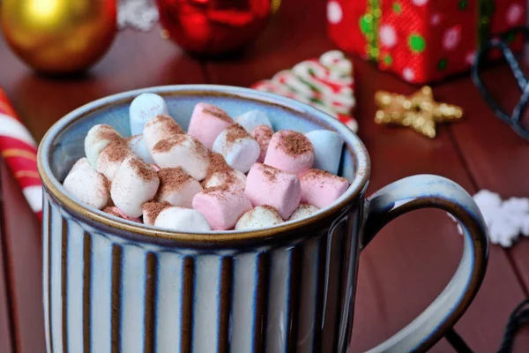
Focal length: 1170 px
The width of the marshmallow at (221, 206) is 11 mm.
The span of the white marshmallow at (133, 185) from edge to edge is 11 mm.
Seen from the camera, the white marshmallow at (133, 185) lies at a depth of 293 mm.
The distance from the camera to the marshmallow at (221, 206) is 291 mm.
